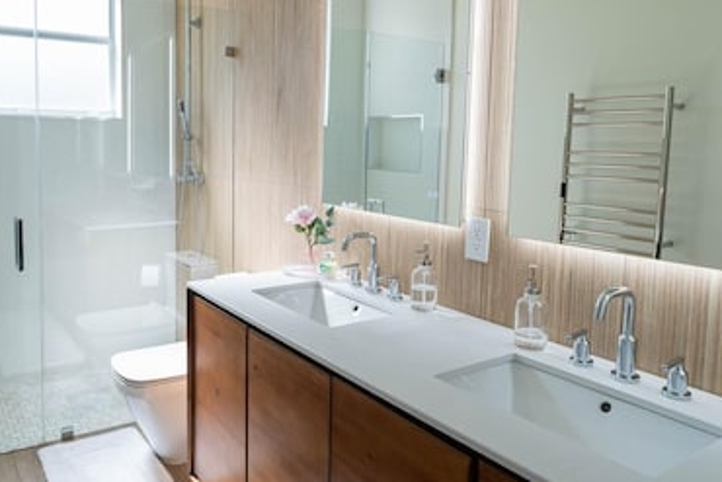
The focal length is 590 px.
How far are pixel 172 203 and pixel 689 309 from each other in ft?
8.86

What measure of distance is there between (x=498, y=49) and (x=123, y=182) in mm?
2218

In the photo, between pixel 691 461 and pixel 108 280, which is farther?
pixel 108 280

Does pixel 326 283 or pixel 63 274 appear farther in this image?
pixel 63 274

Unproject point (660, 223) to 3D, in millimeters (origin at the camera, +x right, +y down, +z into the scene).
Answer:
(666, -46, 1446)

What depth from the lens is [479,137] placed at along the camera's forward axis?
180 cm

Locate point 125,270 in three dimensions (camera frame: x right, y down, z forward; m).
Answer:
(-1.32, 0.16, 3.19)

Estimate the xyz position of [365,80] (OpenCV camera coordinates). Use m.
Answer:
(0.01, -0.61, 2.23)

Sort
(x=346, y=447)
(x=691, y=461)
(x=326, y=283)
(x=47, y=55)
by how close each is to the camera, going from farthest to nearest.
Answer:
(x=47, y=55) > (x=326, y=283) > (x=346, y=447) > (x=691, y=461)

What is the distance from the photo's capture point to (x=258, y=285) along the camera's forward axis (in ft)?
7.19

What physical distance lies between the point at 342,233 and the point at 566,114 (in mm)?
1035

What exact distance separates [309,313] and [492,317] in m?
0.74

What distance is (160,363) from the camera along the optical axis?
2567 mm

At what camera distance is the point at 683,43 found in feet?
4.50

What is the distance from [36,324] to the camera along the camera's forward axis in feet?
9.78

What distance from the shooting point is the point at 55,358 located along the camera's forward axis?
3025mm

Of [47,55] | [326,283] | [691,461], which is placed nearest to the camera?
[691,461]

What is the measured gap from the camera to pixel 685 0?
4.44 feet

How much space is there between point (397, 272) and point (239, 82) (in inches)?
56.2

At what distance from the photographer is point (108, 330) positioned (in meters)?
3.14

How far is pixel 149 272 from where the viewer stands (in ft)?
10.8

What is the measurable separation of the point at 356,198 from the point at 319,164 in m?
0.26

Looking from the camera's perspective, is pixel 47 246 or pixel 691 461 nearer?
pixel 691 461
